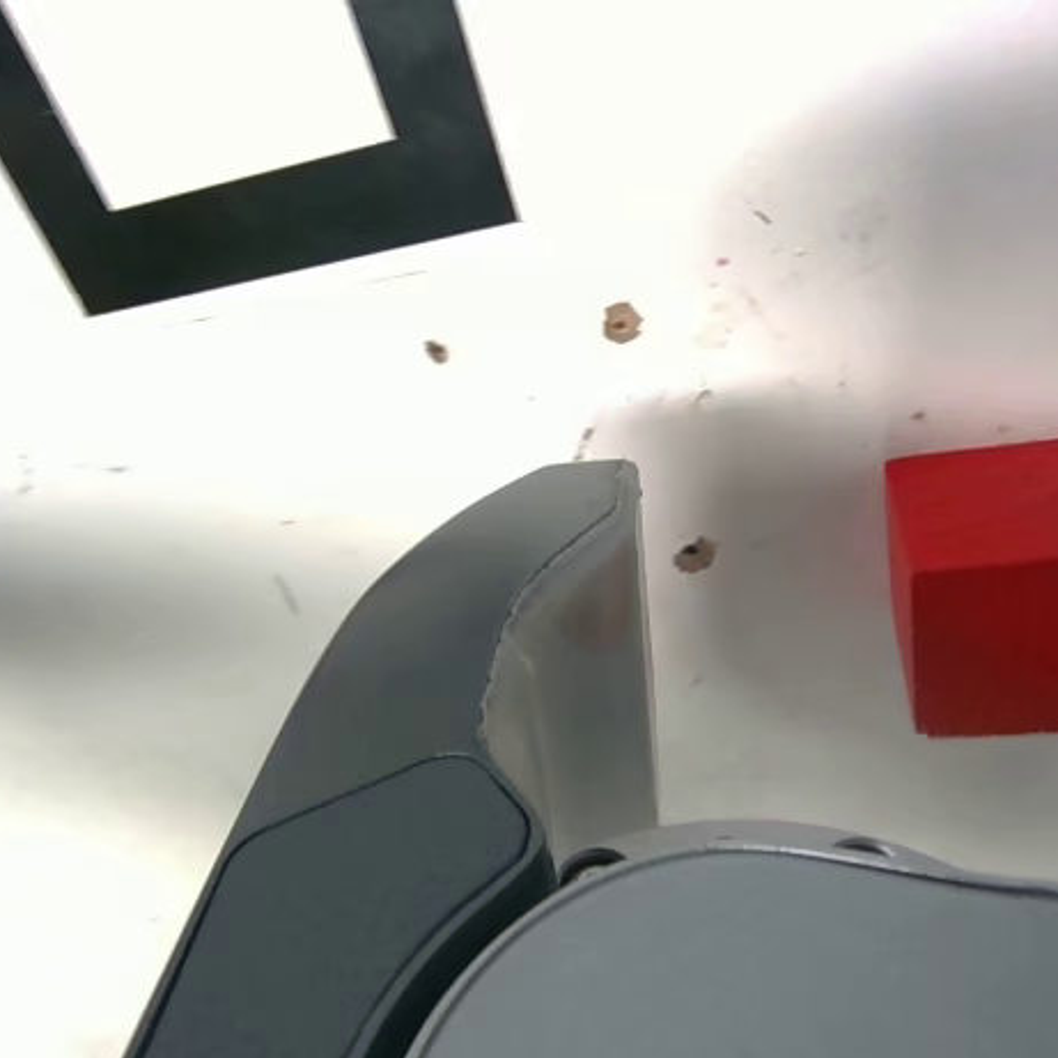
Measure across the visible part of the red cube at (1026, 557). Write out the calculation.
Actual size ≈ 5.4 cm
Endpoints: (1018, 443), (1040, 734)
Apparent size = √((1040 − 1018)² + (734 − 443)²) = 292 px
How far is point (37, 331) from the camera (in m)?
0.189
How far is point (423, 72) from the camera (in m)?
0.150
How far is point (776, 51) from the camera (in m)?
0.142
